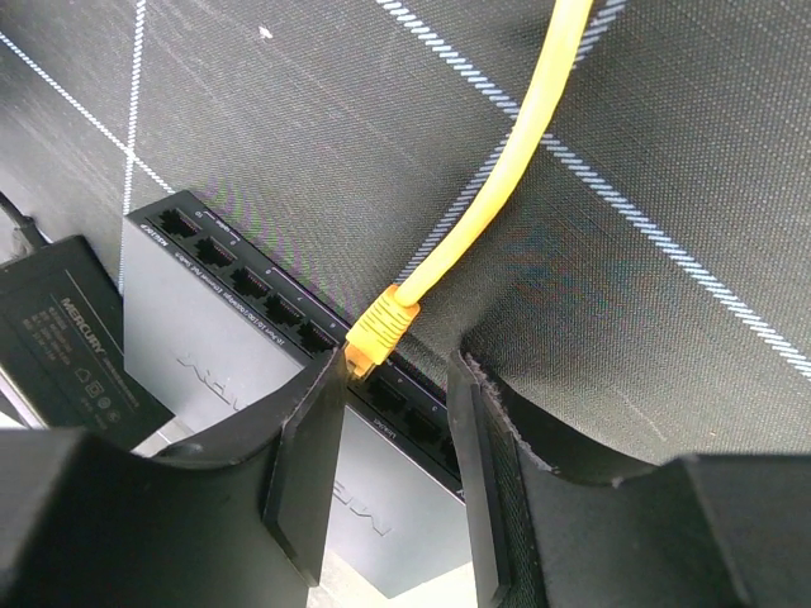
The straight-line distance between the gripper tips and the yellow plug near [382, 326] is 0.014 metres.
